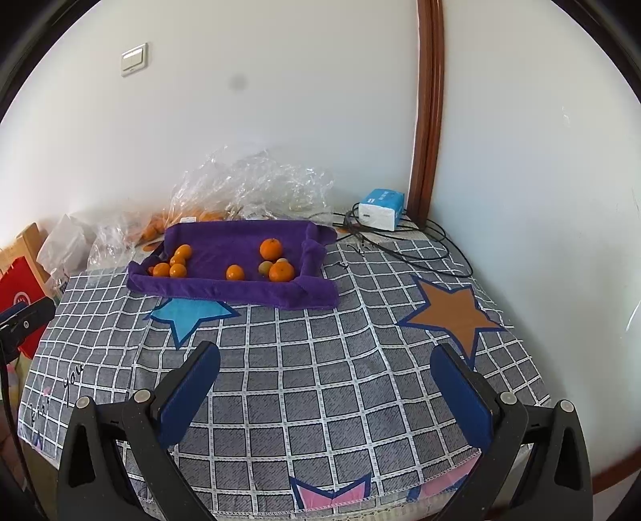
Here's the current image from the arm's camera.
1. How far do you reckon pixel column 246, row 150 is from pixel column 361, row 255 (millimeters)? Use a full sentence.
distance from pixel column 246, row 150 to pixel column 361, row 255 is roughly 401 mm
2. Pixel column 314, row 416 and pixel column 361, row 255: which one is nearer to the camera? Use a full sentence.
Between pixel column 314, row 416 and pixel column 361, row 255, the one closer to the camera is pixel column 314, row 416.
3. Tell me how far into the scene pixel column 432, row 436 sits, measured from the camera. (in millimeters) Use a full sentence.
The z-distance from the camera to pixel column 432, row 436 is 204 mm.
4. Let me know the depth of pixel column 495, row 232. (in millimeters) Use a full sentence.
In this image, the depth of pixel column 495, row 232 is roughly 420 mm.
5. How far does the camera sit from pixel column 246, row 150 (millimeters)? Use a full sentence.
Looking through the camera, pixel column 246, row 150 is about 557 mm away.
